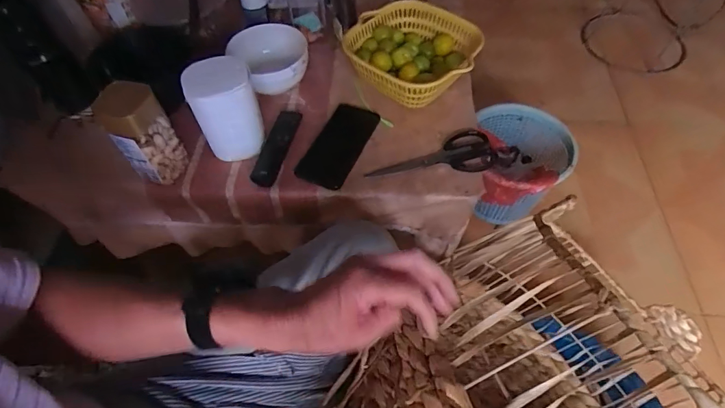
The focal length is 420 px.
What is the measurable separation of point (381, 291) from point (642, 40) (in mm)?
1503

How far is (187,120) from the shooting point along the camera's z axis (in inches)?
28.09

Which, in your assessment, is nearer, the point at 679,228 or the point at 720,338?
the point at 720,338

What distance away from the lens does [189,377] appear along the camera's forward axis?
440mm

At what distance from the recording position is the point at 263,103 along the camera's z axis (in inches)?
28.38

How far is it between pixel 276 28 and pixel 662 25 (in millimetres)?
1375

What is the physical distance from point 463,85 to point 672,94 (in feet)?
3.183

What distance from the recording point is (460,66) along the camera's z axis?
63.6 centimetres

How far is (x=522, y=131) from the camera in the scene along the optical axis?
1.006 meters

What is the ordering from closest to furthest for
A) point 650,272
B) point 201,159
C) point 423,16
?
point 201,159 < point 423,16 < point 650,272

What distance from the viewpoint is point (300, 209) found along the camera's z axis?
638mm

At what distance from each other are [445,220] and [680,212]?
0.845m

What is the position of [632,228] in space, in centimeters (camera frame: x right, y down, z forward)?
(68.2, 6.2, 106.1)

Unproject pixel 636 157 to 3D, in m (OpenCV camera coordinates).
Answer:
(0.773, -0.131, 1.183)

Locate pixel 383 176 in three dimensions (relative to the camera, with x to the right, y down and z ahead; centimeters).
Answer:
(3.1, -4.1, 62.3)

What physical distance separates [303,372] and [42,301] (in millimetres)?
268

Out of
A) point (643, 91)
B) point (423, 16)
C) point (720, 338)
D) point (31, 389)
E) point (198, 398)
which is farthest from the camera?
point (643, 91)

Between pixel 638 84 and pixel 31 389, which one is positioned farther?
pixel 638 84

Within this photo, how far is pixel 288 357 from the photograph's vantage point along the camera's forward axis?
47.8 cm

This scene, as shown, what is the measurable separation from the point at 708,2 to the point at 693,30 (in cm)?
13.0

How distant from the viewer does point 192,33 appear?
2.425ft

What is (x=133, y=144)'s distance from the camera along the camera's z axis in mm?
550

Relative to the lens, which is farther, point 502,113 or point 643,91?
point 643,91
